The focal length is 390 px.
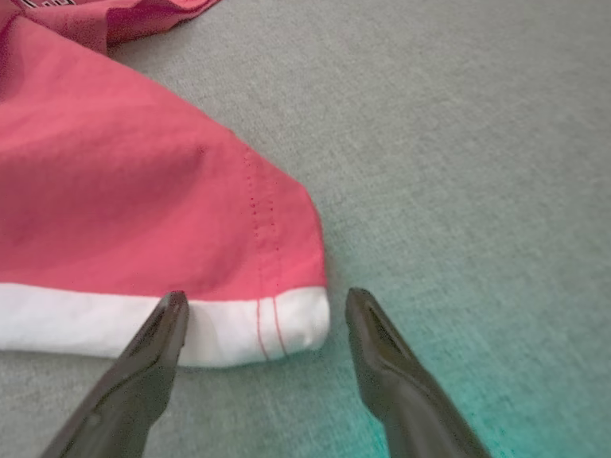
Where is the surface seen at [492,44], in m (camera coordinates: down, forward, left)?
(-0.081, 0.191, -0.082)

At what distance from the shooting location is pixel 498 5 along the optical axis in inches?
8.68

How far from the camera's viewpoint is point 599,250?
11.8 cm

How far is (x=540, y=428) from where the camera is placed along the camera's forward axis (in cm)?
8.8

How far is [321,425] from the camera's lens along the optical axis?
89 millimetres

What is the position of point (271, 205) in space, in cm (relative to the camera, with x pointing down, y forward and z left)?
(-0.6, 11.1, 1.0)

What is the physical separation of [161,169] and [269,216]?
0.110ft

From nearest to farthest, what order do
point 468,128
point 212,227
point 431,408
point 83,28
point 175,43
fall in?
1. point 431,408
2. point 212,227
3. point 468,128
4. point 83,28
5. point 175,43

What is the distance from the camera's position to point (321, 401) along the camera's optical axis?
0.092 meters

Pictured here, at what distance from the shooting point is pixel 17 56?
0.136 meters

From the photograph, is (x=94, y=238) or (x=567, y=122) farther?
(x=567, y=122)

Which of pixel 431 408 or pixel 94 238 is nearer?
pixel 431 408

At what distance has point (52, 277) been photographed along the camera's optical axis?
105 mm

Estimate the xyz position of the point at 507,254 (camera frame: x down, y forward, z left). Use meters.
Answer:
(0.007, 0.117, -0.057)

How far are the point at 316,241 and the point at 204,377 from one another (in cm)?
4.6

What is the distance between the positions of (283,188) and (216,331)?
1.76 inches

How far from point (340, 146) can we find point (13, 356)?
0.401 ft

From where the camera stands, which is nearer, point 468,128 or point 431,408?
point 431,408

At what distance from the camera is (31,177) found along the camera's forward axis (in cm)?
10.4

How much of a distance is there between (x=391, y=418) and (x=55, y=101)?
13.6cm

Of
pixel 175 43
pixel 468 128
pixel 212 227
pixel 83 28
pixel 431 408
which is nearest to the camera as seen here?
pixel 431 408

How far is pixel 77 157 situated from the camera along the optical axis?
10.6cm

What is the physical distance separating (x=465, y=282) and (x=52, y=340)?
11.2 cm
